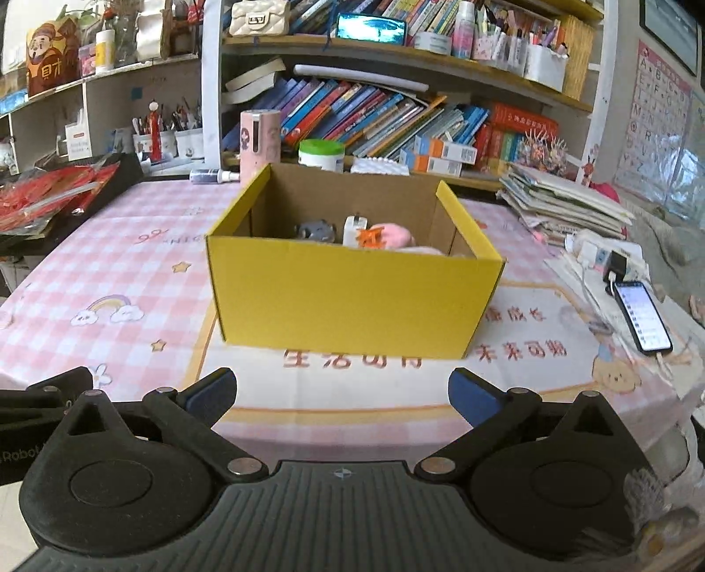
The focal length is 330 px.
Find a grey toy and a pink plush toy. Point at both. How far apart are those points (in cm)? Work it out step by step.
Grey toy: pixel (315, 230), depth: about 40.5 cm
Pink plush toy: pixel (392, 236), depth: about 39.0 cm
Difference across the image: about 9.4 cm
Depth difference = 40.5 - 39.0 = 1.5 cm
Straight-line distance = sqrt(difference across the image^2 + depth difference^2) = sqrt(9.4^2 + 1.5^2) = 9.5 cm
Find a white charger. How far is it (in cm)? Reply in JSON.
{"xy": [353, 227], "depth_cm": 41.5}
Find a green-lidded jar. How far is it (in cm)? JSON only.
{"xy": [320, 155], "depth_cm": 58.4}
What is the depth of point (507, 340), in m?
0.345
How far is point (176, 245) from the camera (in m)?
0.448
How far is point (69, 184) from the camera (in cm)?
51.1
